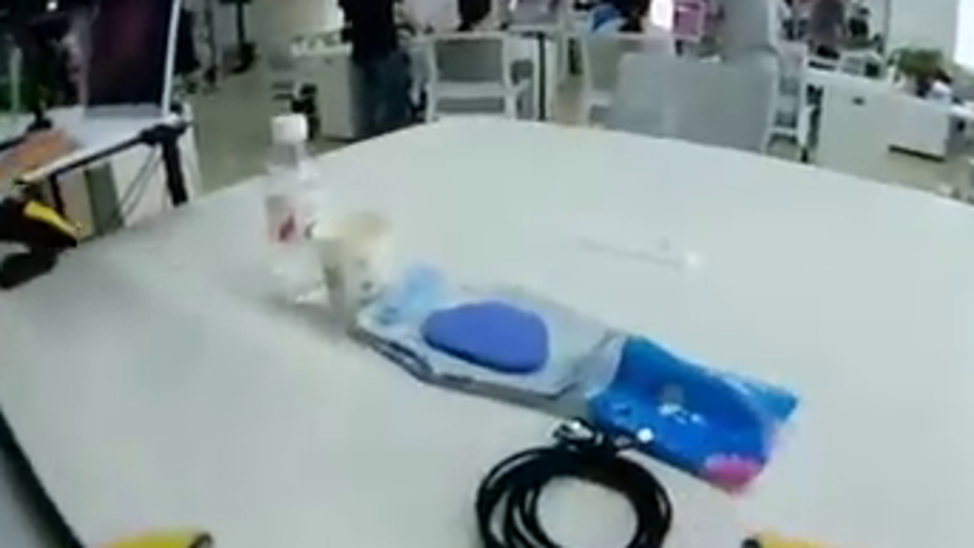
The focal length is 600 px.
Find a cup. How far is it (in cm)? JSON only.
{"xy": [356, 254], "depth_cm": 50.2}
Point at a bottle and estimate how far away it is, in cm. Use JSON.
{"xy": [291, 183], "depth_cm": 52.1}
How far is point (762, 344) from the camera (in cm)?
47.2
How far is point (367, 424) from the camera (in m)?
0.405
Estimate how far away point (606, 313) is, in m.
0.533
